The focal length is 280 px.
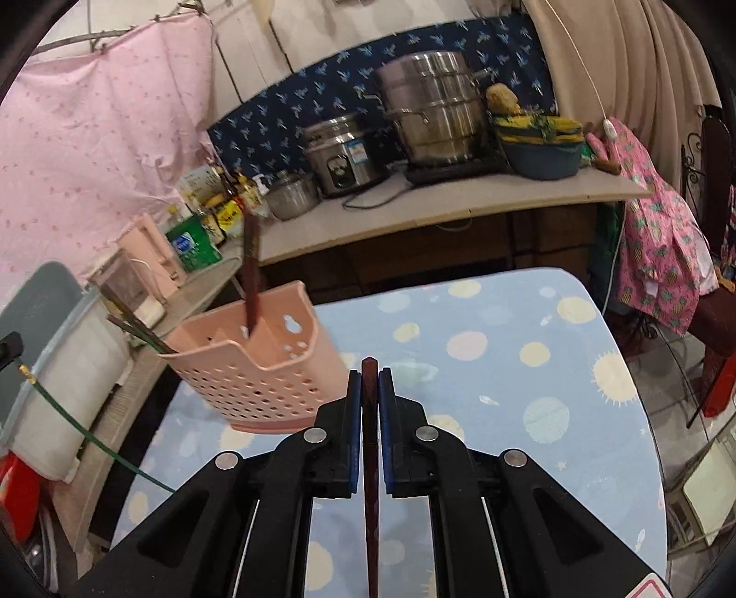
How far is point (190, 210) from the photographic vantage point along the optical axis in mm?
984

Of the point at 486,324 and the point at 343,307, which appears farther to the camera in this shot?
the point at 343,307

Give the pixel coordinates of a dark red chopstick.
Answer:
(370, 460)

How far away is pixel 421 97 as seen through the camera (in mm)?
562

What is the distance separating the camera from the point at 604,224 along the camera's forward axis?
570 mm

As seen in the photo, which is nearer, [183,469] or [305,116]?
[183,469]

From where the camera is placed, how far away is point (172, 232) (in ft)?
2.24

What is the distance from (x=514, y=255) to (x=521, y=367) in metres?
0.55

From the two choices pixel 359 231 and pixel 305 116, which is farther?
pixel 305 116

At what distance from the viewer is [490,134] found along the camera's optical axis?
2.177 feet

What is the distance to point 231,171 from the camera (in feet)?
3.63

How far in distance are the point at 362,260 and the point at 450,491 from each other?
72.1 cm

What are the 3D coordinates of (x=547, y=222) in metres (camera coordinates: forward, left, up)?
(0.604, -0.453, 0.221)

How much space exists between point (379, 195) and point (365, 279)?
0.803ft

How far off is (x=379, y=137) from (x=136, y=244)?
93.4 centimetres

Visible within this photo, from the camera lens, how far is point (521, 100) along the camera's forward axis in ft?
2.23

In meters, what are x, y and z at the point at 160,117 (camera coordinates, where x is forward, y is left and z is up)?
(0.699, 0.828, 0.758)

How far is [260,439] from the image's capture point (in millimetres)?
305
